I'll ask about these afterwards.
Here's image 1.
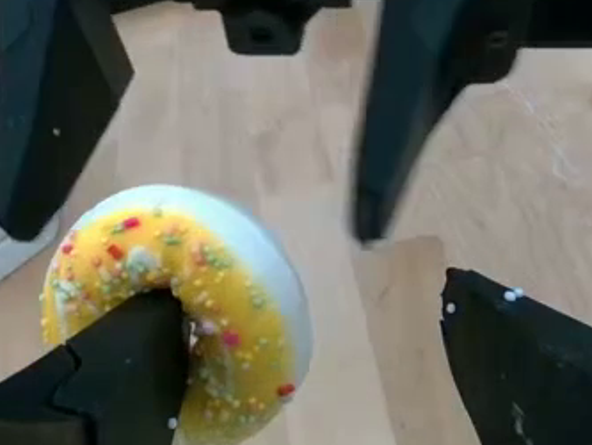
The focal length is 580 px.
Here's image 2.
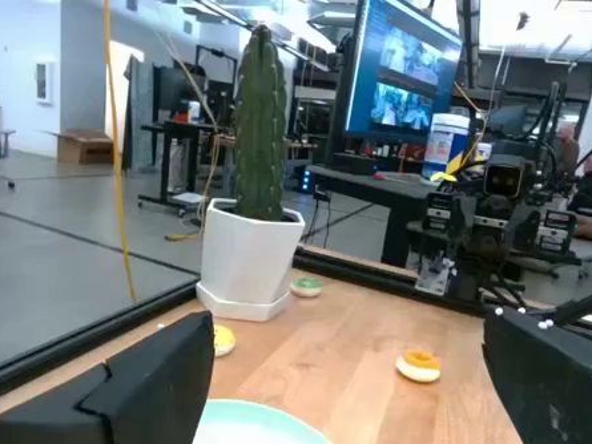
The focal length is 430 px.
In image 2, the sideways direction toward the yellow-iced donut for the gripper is right.
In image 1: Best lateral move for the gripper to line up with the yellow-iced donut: left.
